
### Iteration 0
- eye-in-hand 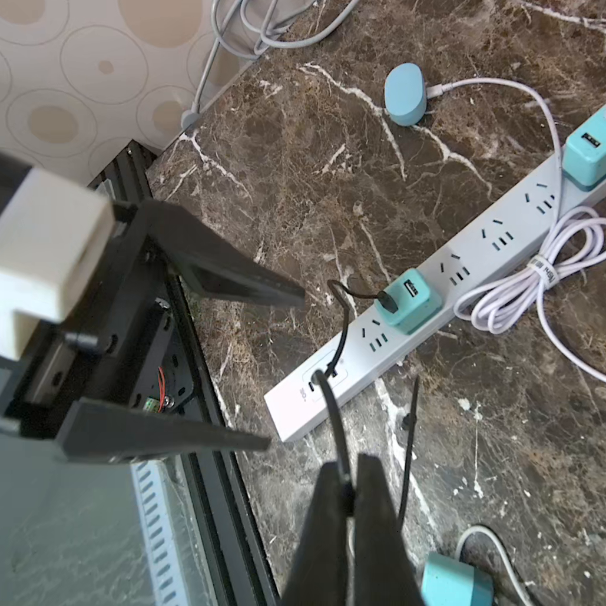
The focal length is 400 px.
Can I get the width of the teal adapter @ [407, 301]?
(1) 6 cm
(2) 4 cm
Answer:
(2) 4 cm

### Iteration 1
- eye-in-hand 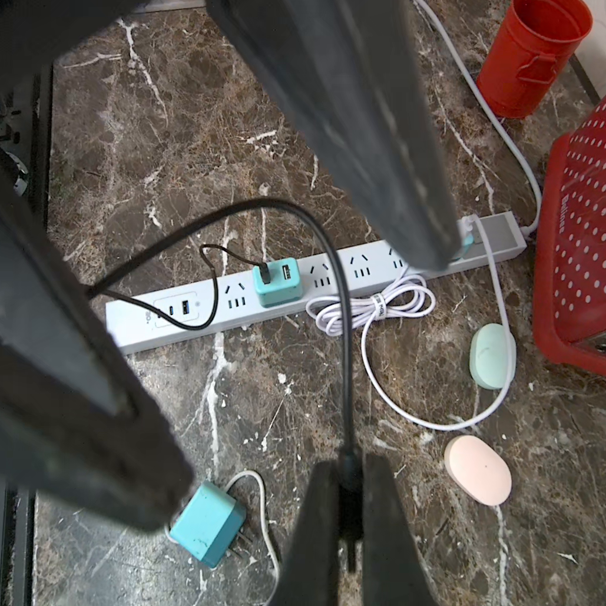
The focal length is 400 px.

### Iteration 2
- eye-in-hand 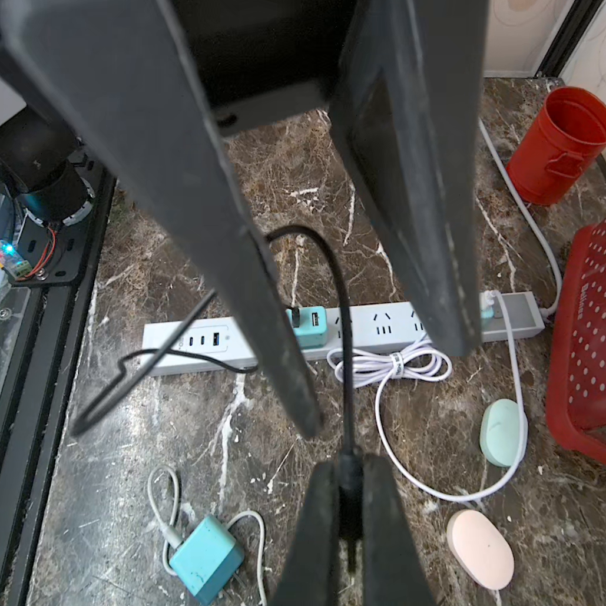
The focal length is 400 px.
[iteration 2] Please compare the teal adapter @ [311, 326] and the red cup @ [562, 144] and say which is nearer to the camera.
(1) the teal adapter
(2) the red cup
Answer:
(1) the teal adapter
